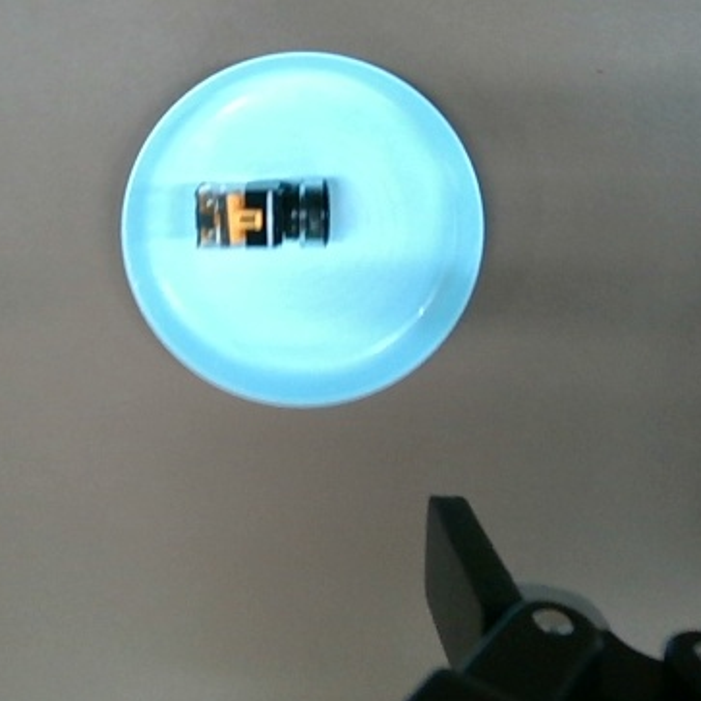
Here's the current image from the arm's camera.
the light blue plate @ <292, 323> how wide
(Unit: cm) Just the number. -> 18.6
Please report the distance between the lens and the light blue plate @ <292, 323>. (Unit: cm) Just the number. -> 41.0
